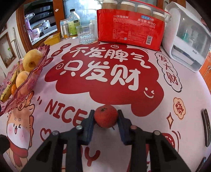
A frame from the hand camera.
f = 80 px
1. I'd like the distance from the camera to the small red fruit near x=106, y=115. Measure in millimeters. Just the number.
95
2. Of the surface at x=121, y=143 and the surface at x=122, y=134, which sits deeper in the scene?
surface at x=121, y=143
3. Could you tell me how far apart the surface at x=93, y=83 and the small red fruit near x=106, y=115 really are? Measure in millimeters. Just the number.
89
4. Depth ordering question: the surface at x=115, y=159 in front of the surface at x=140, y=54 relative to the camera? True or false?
True.
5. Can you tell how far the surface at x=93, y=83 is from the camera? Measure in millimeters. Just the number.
166
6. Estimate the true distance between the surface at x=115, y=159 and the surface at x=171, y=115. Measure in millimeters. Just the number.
135
